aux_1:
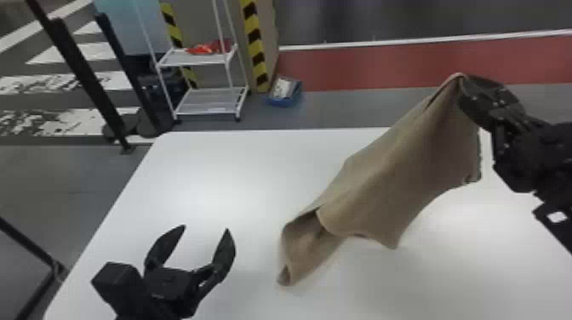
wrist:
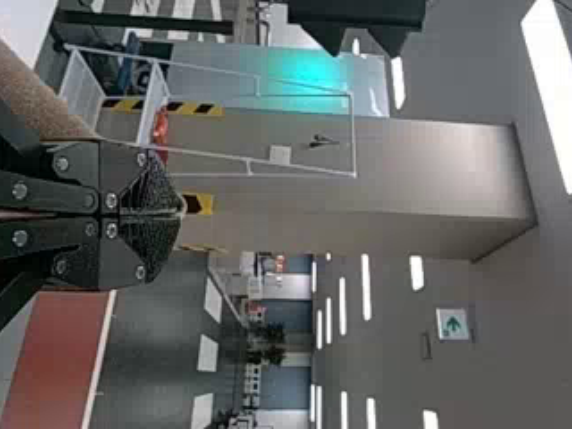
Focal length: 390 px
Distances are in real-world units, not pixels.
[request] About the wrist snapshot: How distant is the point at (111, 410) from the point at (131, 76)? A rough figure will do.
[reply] 2.4 m
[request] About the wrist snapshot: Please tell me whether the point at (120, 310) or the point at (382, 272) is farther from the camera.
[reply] the point at (382, 272)
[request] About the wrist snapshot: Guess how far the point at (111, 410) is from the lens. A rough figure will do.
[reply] 2.9 m
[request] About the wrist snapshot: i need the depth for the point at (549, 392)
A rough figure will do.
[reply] 2.0 m
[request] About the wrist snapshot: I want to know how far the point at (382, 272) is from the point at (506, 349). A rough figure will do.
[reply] 3.2 m
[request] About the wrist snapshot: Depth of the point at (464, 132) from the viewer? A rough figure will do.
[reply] 2.4 m
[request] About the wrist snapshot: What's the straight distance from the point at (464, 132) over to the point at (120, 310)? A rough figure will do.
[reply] 2.8 m
